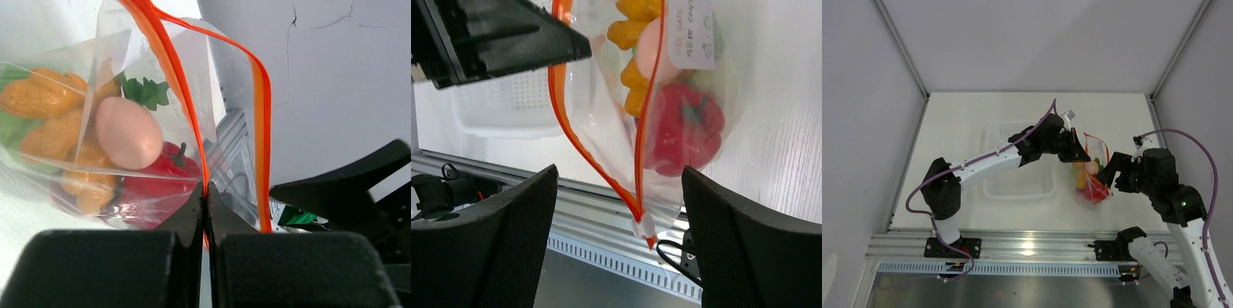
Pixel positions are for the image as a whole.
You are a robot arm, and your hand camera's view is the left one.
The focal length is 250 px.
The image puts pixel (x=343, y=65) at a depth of 0.460 meters.
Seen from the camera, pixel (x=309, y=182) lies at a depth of 0.185 meters.
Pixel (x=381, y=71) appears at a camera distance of 0.436 meters.
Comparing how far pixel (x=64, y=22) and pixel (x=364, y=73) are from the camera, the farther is pixel (x=364, y=73).
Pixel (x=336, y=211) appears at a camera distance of 0.192 meters.
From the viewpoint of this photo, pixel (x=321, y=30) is 0.442 meters away.
